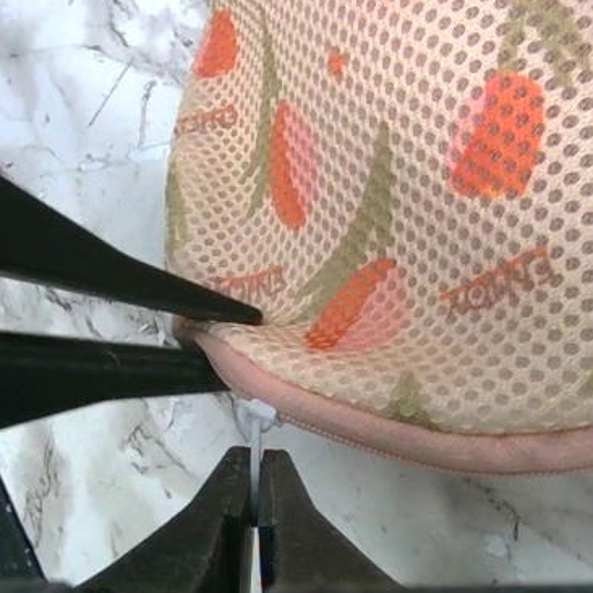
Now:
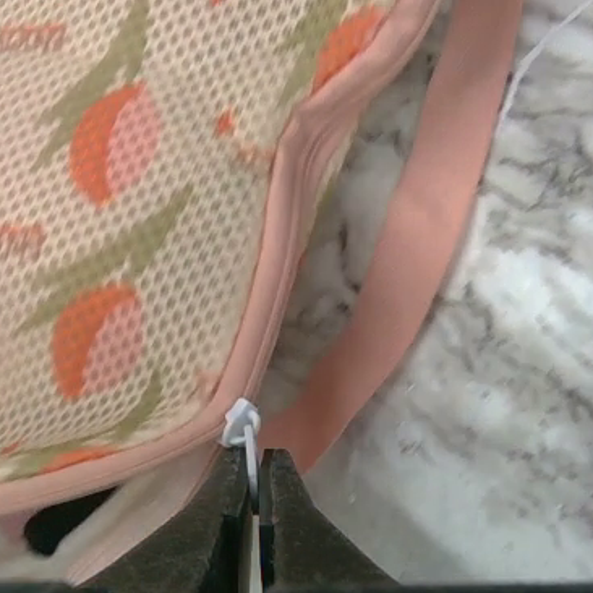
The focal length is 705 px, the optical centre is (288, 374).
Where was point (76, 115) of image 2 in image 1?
out of view
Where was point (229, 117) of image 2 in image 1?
out of view
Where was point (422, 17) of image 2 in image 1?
out of view
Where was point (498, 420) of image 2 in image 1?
out of view
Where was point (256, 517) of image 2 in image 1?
on the gripper
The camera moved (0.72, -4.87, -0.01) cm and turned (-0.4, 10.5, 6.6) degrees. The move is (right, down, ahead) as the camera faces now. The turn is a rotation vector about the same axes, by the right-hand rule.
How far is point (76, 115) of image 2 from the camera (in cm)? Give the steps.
Match in image 1: out of view, so can't triangulate
Depth by eye: about 16.3 cm
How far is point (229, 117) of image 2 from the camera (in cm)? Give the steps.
Match in image 1: out of view, so can't triangulate
Depth by eye: about 15.4 cm
